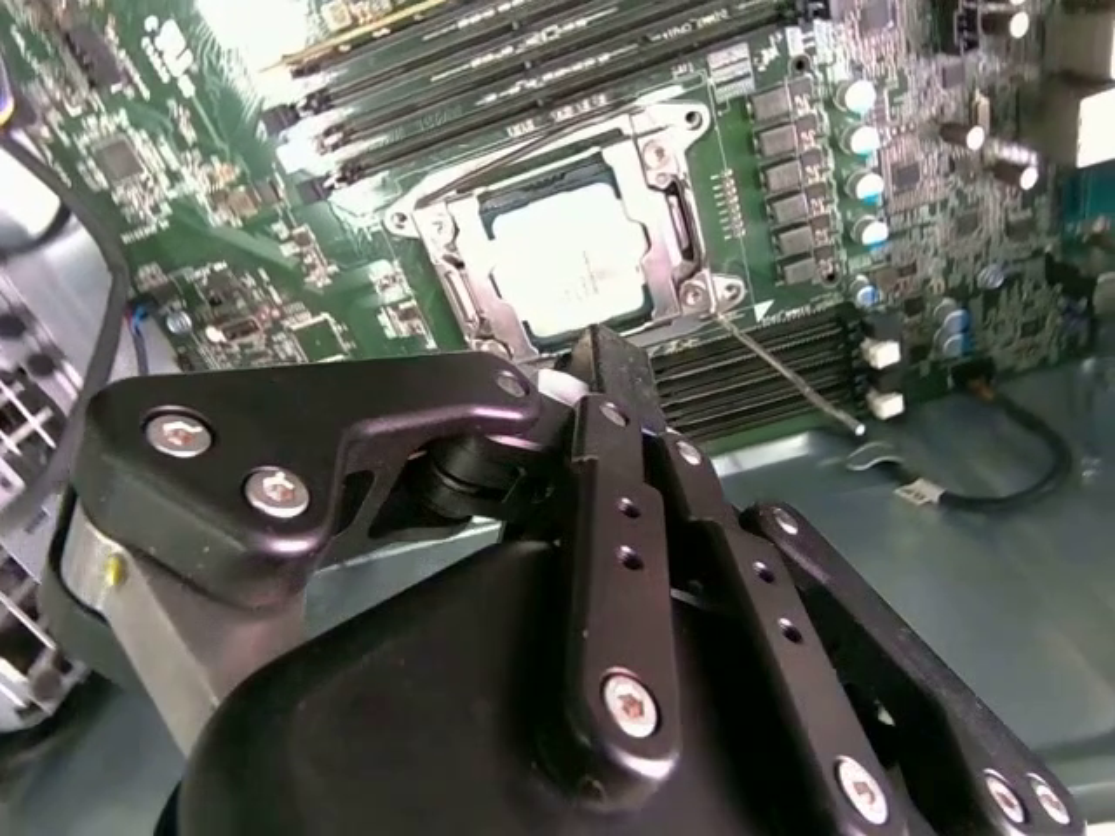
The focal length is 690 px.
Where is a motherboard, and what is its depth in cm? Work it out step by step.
Position in the image: (331, 178)
Opposite edges: (112, 220), (1060, 220)
Size in the image = 1060 − 112 = 948 px
Physical size ≈ 30.3 cm
Distance from the camera = focal length × physical size / size in the image = 690 × 30.3 / 948 = 22.1 cm
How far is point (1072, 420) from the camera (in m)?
0.21
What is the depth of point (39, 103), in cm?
20.3
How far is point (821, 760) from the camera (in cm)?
6.6
